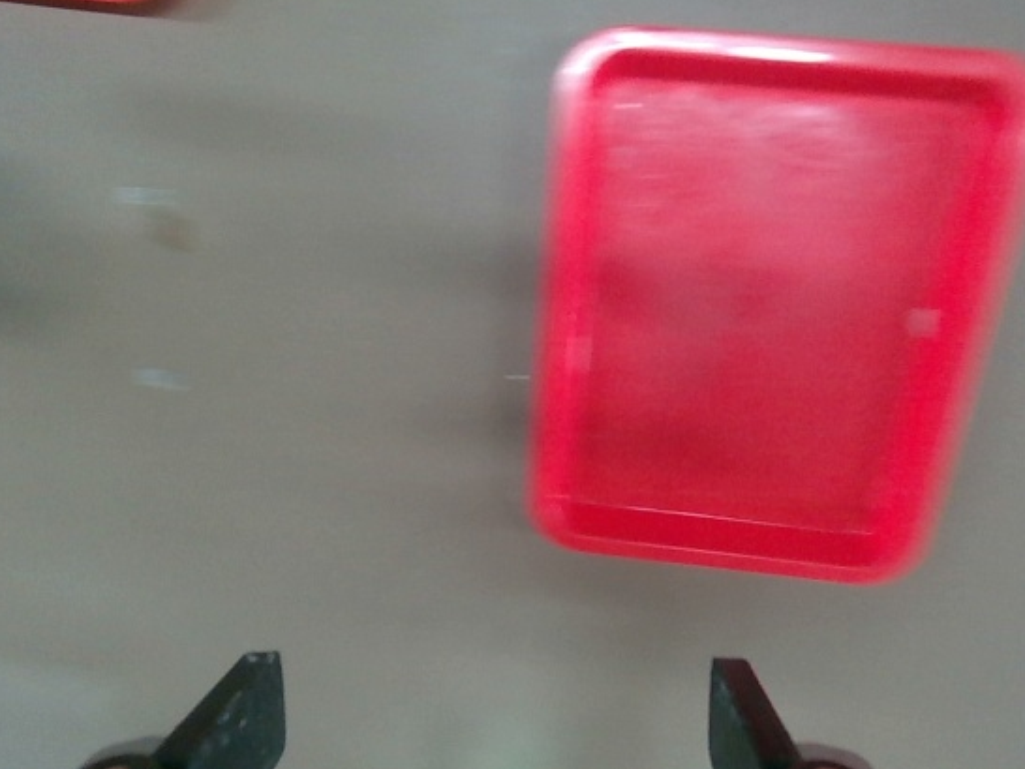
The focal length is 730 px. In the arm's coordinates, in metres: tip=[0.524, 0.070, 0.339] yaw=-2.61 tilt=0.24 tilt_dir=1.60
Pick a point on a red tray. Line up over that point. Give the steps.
Red tray: pixel (787, 214)
Where the gripper would land: (590, 336)
Gap right in the image ≈ 0.120 m
Gap up in the image ≈ 0.078 m
Image right, in the arm's axes = (cos(yaw), sin(yaw)) = (cos(-2.61), sin(-2.61)) = (-0.862, -0.507)
Image up, in the arm's axes = (-sin(yaw), cos(yaw)) = (0.507, -0.862)
Move = gap right · image right + gap up · image up = 0.120 · (-0.862, -0.507) + 0.078 · (0.507, -0.862) = (-0.064, -0.128) m
Goal = tip + move = (0.524, 0.070) + (-0.064, -0.128) = (0.460, -0.058) m
Distance to move = √((-0.064)² + (-0.128)²) = 0.143 m
Lined up already (within 0.02 m)? 0.143 ≥ 0.02, so no
